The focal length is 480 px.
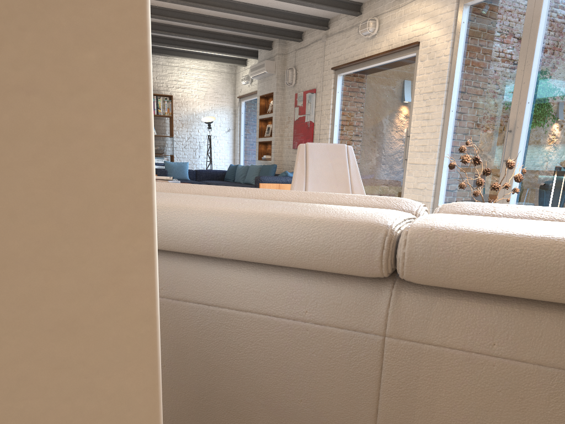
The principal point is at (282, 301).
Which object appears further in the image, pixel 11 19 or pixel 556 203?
pixel 556 203

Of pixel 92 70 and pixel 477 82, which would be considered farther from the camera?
pixel 477 82

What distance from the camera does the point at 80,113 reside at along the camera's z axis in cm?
38

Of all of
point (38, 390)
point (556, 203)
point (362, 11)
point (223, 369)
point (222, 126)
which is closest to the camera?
point (38, 390)

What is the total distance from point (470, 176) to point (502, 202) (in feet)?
1.96

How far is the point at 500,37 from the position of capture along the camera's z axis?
4.89 m

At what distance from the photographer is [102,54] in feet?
1.24

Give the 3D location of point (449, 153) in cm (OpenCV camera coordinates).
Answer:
(196, -173, 563)

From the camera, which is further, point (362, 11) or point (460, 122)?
point (362, 11)

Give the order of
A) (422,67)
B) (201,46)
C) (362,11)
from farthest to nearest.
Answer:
(201,46), (362,11), (422,67)

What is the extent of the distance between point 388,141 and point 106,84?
6752 mm

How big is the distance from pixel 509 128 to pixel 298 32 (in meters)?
4.94

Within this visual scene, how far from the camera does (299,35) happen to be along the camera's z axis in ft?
27.3

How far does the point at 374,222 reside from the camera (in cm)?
74

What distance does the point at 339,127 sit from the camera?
7709mm

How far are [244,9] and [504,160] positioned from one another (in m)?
4.50

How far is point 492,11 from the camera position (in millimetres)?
4956

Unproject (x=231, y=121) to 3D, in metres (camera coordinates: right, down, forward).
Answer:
(-1.23, -4.33, 11.58)

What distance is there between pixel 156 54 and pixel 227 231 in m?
10.7

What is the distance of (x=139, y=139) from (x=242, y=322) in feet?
1.63

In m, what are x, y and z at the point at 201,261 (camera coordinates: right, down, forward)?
(-0.15, -0.08, 0.91)

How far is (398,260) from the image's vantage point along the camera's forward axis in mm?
722

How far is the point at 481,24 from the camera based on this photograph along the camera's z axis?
5.08 m
